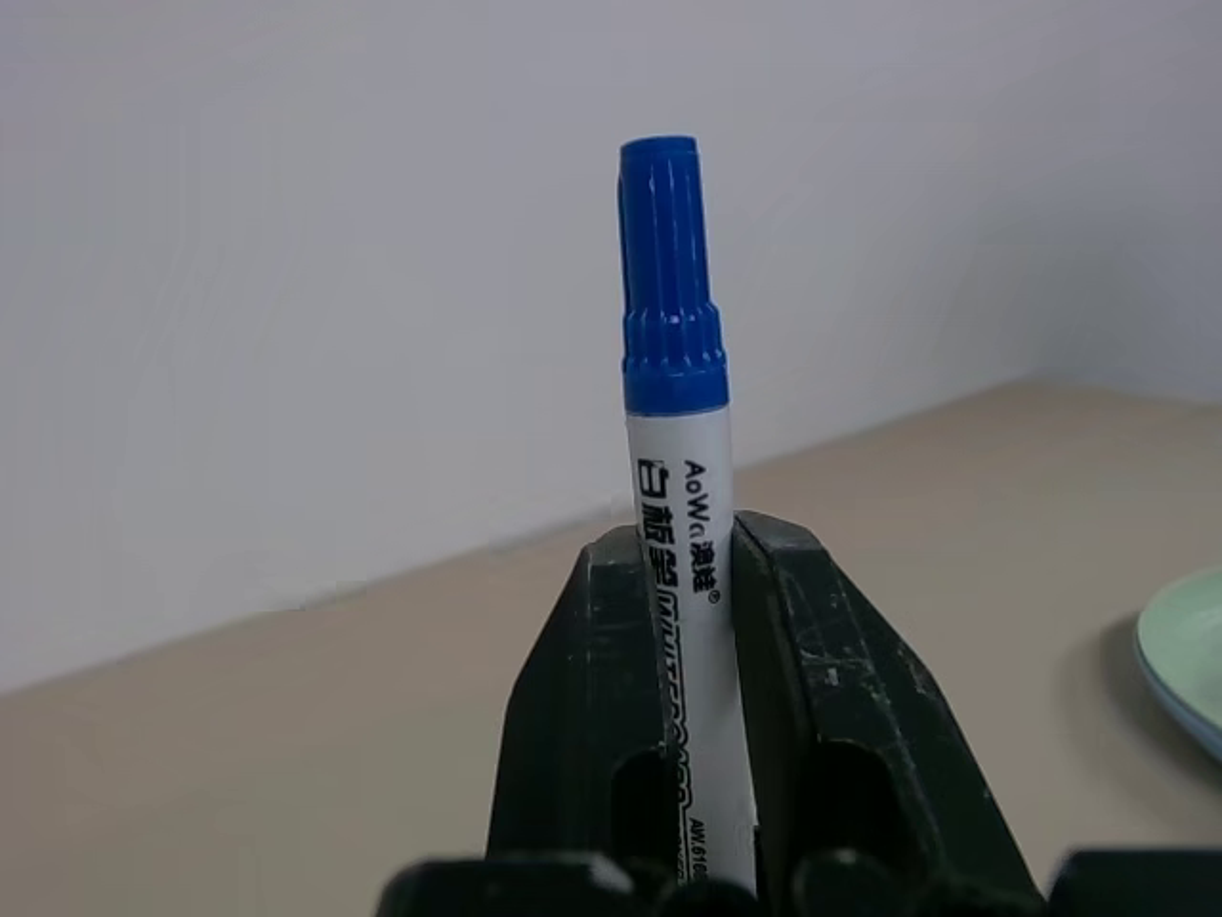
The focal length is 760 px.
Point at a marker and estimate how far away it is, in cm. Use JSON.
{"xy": [676, 383], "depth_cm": 8.8}
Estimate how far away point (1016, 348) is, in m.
0.826
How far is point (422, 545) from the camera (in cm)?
56.0
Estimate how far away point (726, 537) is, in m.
0.094
